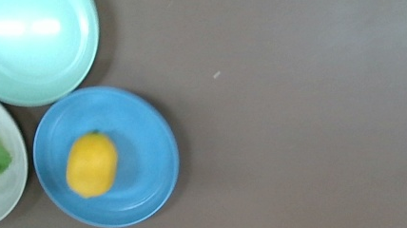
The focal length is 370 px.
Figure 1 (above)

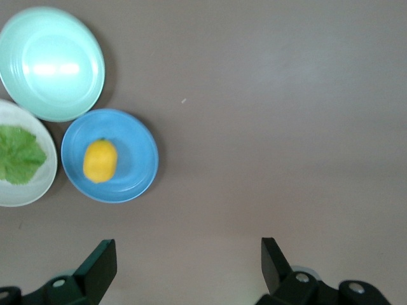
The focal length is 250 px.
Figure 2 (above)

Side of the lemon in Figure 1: left.
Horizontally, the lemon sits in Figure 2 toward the left.
